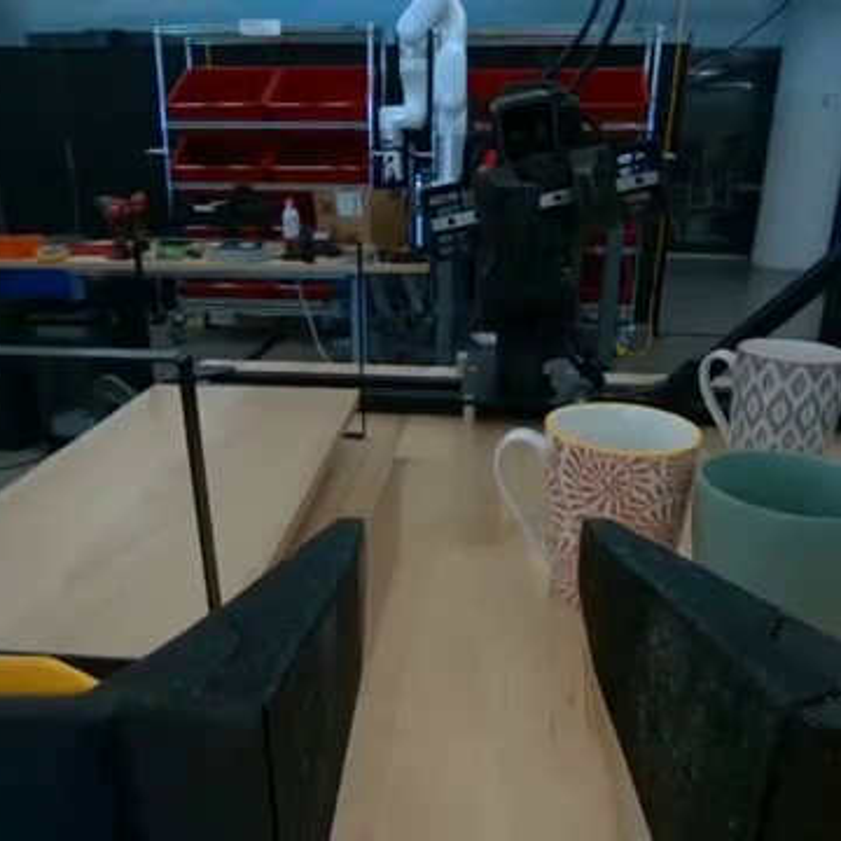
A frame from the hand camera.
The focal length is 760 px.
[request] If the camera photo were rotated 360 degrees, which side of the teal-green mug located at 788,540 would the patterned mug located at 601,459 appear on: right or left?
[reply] left
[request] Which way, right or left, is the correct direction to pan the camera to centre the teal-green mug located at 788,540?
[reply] right
